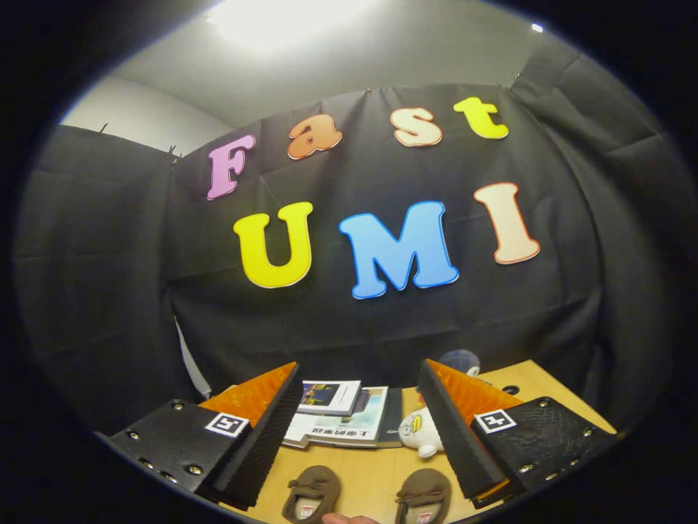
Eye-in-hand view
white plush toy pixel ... 419,433
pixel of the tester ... Tester not found
